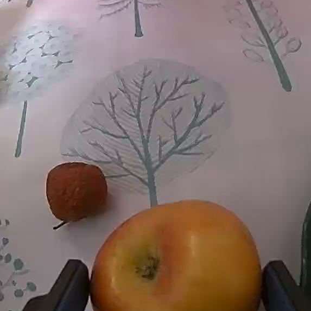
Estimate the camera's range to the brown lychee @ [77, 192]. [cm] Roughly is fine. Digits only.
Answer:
15
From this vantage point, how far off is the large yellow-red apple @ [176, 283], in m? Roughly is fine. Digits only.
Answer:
0.10
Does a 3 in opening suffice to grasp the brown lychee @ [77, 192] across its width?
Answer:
Yes.
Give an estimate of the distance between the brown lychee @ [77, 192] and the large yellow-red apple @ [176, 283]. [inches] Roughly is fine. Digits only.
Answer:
3
